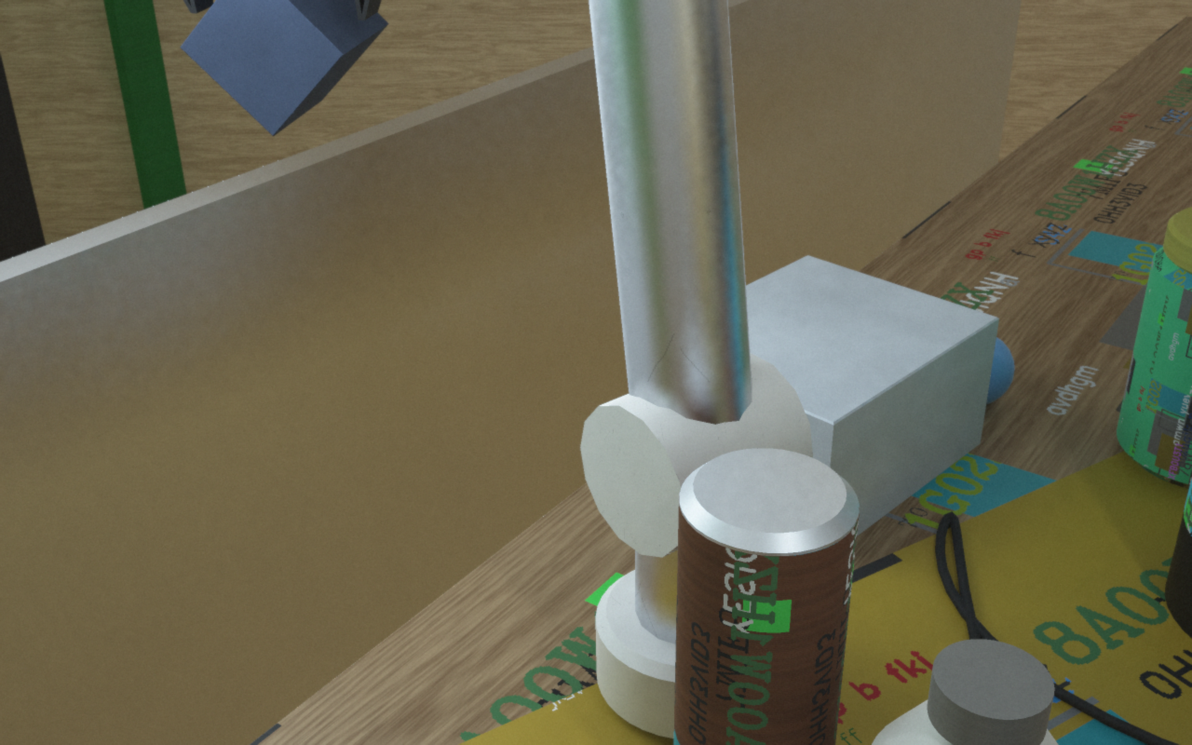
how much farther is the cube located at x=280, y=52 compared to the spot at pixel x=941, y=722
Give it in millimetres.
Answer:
258
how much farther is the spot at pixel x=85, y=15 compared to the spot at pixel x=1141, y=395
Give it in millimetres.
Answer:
2138
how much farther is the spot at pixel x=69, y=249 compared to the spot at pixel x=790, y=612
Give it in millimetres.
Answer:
219
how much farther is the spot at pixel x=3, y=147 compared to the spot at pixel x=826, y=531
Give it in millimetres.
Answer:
1697
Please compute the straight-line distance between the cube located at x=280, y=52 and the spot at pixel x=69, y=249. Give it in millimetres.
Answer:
132
